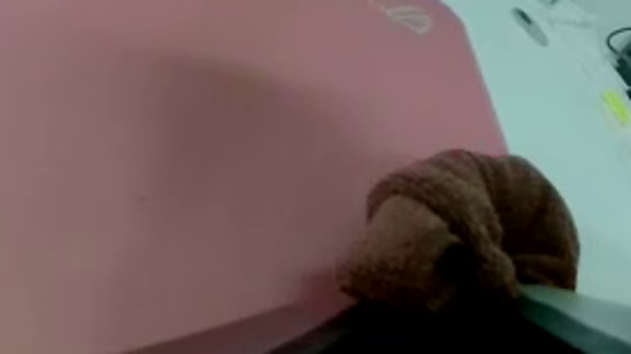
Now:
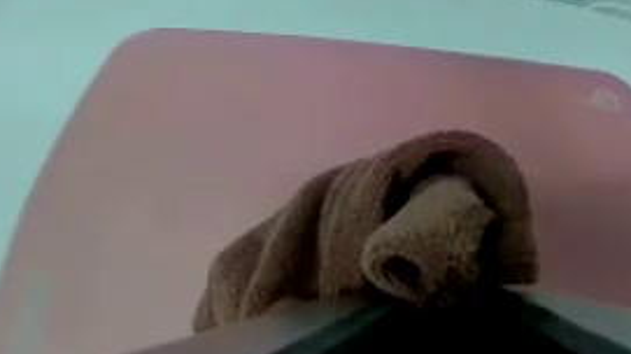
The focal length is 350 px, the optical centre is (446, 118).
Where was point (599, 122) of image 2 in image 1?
[381, 32]
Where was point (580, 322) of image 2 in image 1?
on the gripper
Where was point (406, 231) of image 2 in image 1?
moved
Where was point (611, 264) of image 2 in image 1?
[244, 175]
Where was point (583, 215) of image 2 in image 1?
[250, 104]
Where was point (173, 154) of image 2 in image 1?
out of view
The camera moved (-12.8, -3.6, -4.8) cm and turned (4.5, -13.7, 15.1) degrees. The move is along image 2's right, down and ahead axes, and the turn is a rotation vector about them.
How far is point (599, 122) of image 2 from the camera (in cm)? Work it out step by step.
Same point in image 1: (381, 32)
Lens distortion: too large to triangulate
Depth: about 28.3 cm
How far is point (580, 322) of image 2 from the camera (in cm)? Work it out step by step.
Same point in image 1: it moves with the camera, so can't triangulate
Depth: about 7.5 cm
